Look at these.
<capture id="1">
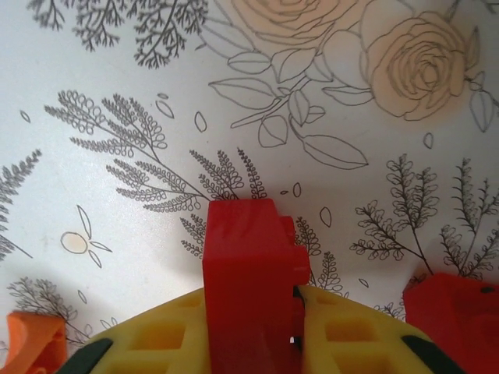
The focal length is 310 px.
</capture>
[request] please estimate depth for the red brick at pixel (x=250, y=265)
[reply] 64 millimeters
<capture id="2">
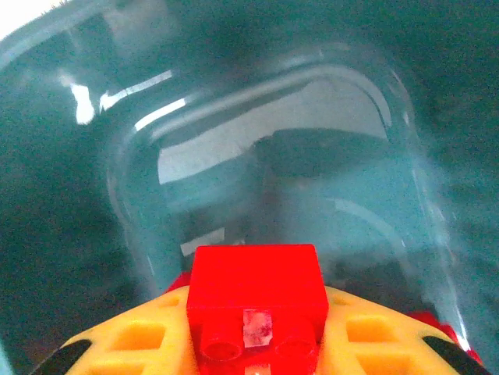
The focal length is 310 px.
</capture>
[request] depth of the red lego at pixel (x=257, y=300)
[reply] 61 millimeters
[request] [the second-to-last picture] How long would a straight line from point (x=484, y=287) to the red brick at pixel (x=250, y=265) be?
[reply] 78 millimeters
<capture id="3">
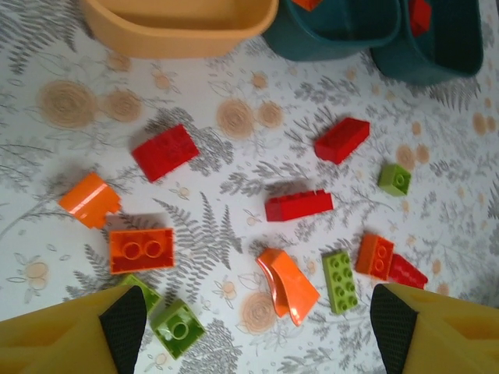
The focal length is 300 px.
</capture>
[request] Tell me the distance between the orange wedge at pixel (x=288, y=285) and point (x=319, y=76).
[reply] 245 millimeters
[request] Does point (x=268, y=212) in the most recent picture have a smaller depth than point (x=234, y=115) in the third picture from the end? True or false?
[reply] false
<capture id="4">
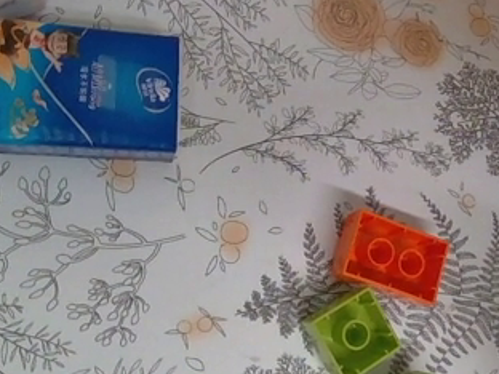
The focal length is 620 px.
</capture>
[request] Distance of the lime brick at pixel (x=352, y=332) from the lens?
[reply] 278 millimeters
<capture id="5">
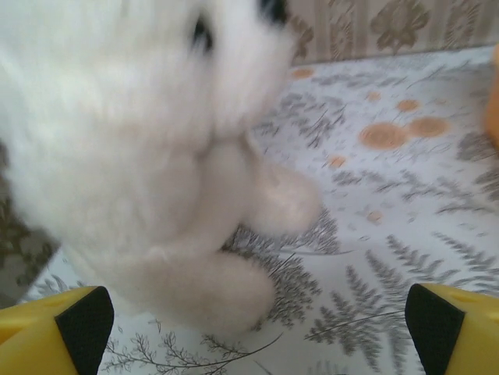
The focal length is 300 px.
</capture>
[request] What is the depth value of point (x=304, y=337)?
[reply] 177 millimeters
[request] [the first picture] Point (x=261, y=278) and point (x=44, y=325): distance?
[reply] 89 millimeters
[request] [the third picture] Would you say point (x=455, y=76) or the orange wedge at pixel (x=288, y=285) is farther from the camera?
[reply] point (x=455, y=76)
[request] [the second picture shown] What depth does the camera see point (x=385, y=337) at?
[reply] 64 millimeters
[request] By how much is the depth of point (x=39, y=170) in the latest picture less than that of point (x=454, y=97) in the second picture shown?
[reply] 21 millimeters
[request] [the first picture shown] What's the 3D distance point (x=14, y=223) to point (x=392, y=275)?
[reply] 125 millimeters
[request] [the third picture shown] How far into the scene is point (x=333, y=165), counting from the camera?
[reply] 362 millimeters
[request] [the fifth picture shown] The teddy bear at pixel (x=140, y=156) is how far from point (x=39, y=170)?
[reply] 28 millimeters
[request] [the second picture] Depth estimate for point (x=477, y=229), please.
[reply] 119 millimeters
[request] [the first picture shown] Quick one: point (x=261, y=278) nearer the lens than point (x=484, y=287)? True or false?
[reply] true
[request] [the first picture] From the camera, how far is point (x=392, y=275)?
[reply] 103 millimeters
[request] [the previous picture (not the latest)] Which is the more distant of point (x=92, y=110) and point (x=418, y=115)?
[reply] point (x=418, y=115)
